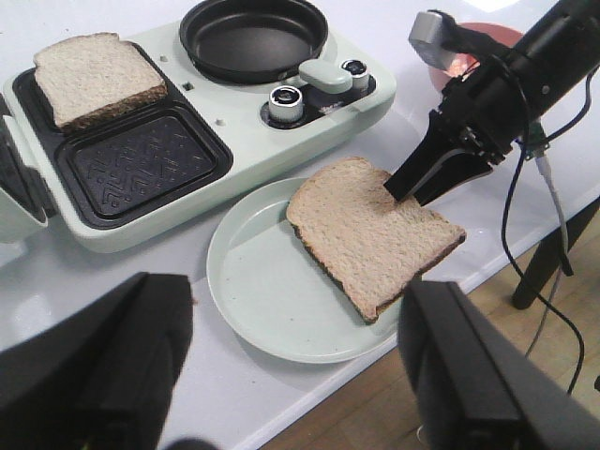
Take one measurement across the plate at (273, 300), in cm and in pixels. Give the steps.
Actual size: about 17.0 cm
Edge pixels: (233, 206), (347, 360)
Size in pixels = sqrt((347 - 233)^2 + (360 - 206)^2) = 192 px
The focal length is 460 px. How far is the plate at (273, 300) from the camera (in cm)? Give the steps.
Distance = focal length * actual size / size in pixels = 460 * 17.0 / 192 = 40.7 cm
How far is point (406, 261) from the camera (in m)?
0.376
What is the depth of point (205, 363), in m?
0.357
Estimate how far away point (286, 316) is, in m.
0.377
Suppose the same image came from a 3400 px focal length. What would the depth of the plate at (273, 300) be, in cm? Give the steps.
Distance = focal length * actual size / size in pixels = 3400 * 17.0 / 192 = 301.0 cm
